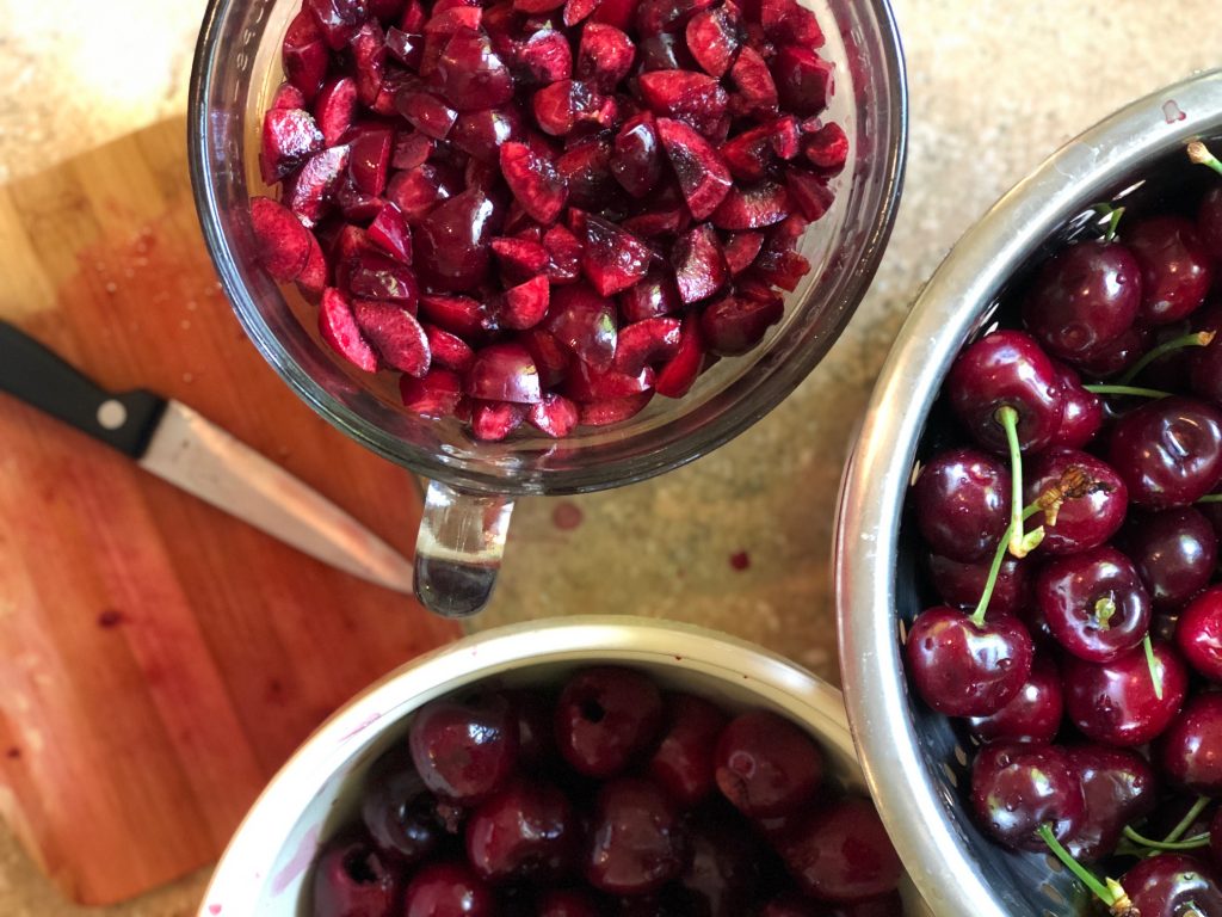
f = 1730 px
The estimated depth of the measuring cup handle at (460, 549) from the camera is 41.4 centimeters.
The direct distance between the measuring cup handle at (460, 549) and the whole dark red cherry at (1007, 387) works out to 13.4 centimeters.
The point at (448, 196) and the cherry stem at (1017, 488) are 14.4 centimeters apart.
